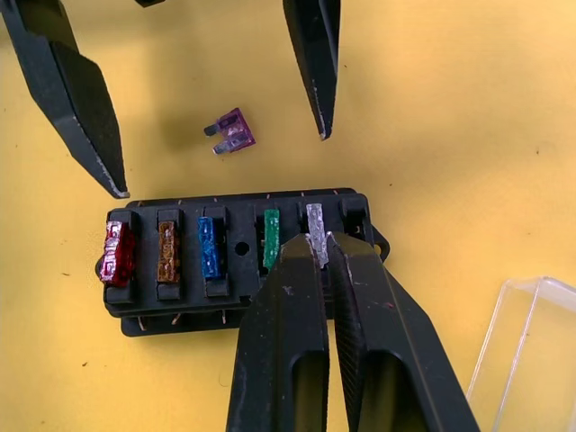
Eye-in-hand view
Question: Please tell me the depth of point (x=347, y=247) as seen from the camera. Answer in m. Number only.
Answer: 0.090

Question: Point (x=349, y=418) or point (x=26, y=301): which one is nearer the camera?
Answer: point (x=349, y=418)

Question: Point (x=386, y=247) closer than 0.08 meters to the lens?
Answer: nope

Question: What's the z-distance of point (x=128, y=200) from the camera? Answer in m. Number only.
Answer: 0.149

